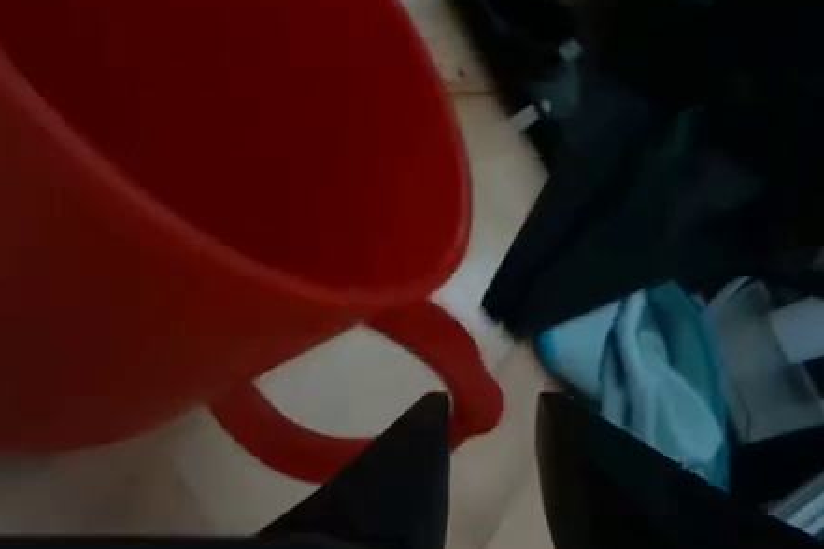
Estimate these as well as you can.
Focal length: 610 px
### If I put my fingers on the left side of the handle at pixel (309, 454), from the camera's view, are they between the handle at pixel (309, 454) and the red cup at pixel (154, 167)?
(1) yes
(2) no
1

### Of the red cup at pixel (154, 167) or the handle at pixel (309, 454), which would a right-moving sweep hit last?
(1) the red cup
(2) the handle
2

